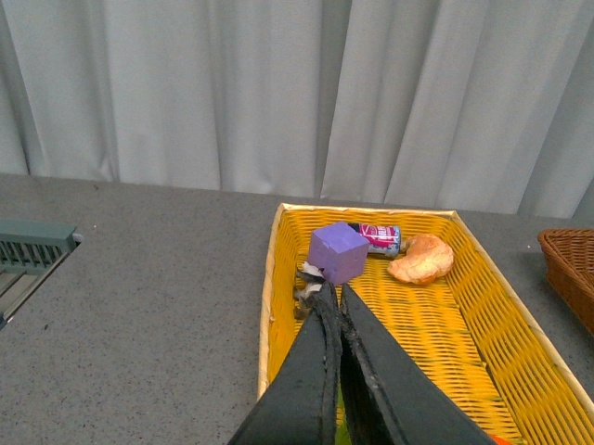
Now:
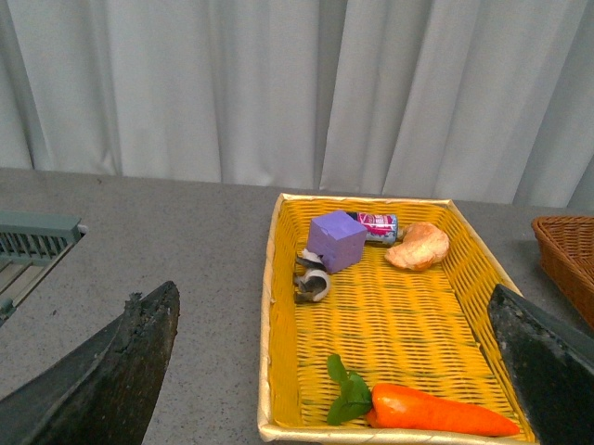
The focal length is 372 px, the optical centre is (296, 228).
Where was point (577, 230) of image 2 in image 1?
[585, 243]
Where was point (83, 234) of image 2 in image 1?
[78, 243]
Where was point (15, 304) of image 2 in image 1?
[6, 317]
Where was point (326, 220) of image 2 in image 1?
[327, 232]
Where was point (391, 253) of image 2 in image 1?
[393, 266]
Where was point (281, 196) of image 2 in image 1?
[282, 206]
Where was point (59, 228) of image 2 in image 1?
[54, 237]
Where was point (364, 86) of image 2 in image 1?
[367, 94]
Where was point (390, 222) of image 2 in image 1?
[393, 234]
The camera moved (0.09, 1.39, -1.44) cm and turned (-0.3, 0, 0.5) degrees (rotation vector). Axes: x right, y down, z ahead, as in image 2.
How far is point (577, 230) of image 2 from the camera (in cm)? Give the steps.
Same point in image 1: (585, 243)
Lens distortion: small
Corrected for the turn = (585, 243) rotated by (0.3, 0, -0.5) degrees = (585, 239)
Disparity in y = 239 − 230 = 9 px, too small to triangulate
Depth by eye ≈ 58.9 cm
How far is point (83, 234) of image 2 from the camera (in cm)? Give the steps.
Same point in image 1: (78, 243)
Lens distortion: small
Corrected for the turn = (78, 243) rotated by (0.3, 0, -0.5) degrees = (78, 243)
Disparity in y = 243 − 234 = 9 px, too small to triangulate
Depth by eye ≈ 61.9 cm
